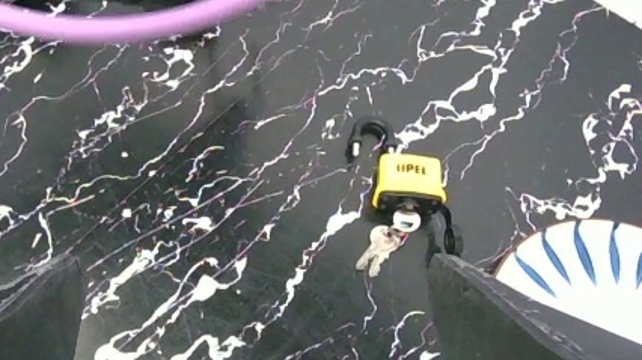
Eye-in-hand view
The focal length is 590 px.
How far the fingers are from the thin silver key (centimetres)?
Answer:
29.5
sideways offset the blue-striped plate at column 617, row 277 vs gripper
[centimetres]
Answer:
25.7 to the right
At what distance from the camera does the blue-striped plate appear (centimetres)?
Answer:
42.1
